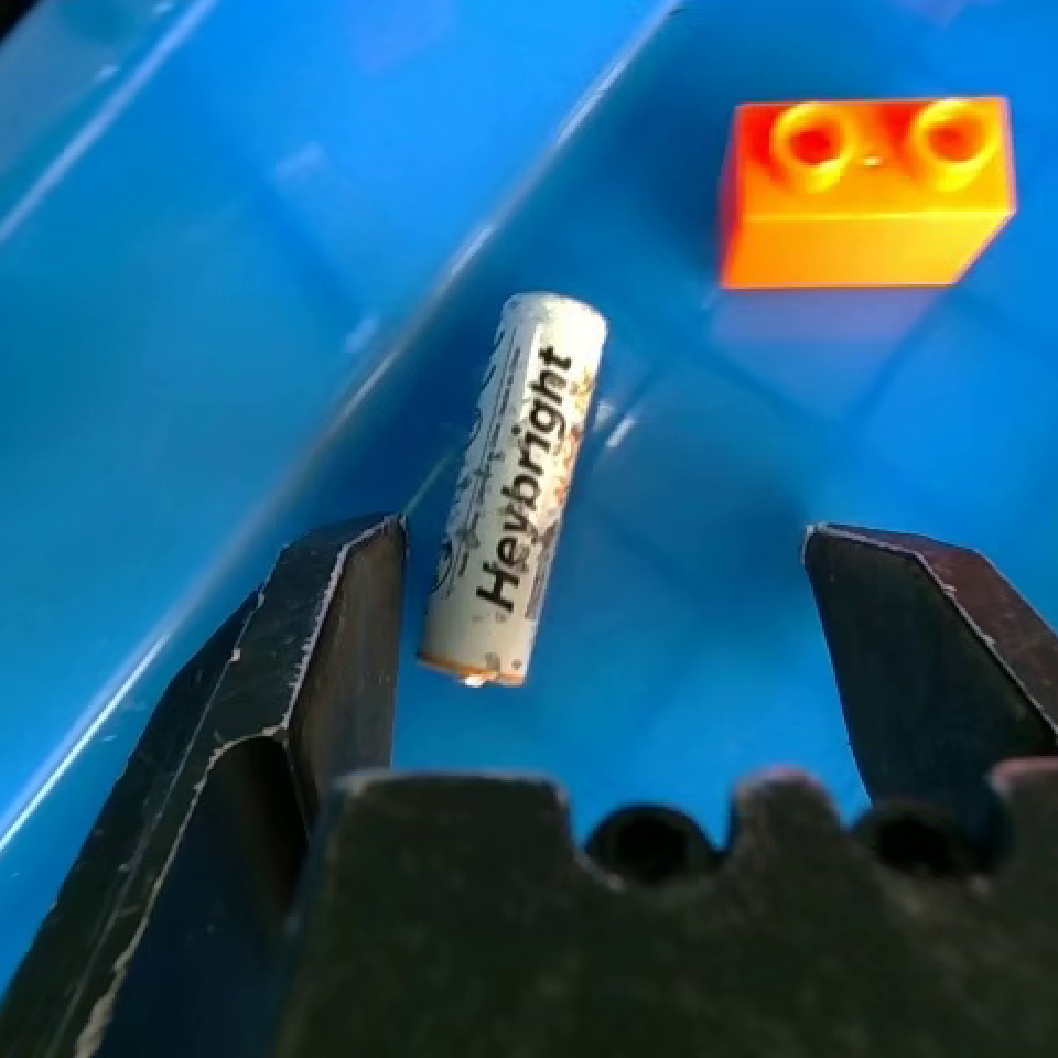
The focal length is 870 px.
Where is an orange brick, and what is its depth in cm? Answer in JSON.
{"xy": [867, 190], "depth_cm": 10.4}
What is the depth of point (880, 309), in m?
0.122
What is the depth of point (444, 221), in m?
0.123
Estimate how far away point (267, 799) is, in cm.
6.4
